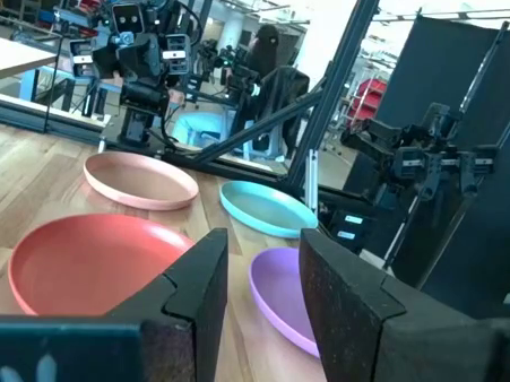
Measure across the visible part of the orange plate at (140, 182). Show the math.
Physical span ≈ 18.5 cm
Edges: (84, 167), (195, 195)
Span in pixels = sqrt((195 - 84)^2 + (195 - 167)^2) = 114 px
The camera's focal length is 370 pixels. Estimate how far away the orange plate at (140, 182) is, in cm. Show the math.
Distance from the camera = focal length * physical span / span in pixels = 370 * 18.5 / 114 = 60.0 cm
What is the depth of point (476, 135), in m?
1.86
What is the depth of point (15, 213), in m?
0.42
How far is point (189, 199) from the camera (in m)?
0.59
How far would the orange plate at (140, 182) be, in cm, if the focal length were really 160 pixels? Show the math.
Distance from the camera = focal length * physical span / span in pixels = 160 * 18.5 / 114 = 26.0 cm
